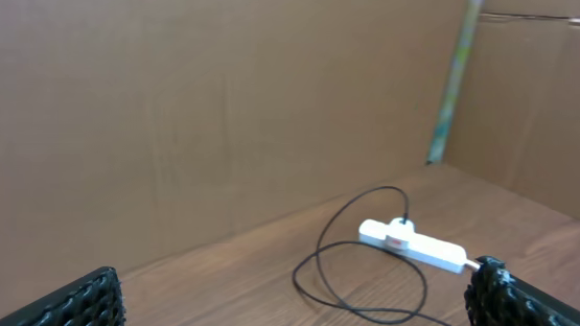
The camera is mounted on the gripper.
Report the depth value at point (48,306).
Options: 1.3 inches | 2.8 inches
2.8 inches

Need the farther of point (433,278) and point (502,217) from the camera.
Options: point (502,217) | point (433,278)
point (502,217)

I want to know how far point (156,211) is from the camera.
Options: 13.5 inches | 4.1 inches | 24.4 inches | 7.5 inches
24.4 inches

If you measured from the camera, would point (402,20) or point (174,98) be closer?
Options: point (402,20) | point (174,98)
point (174,98)

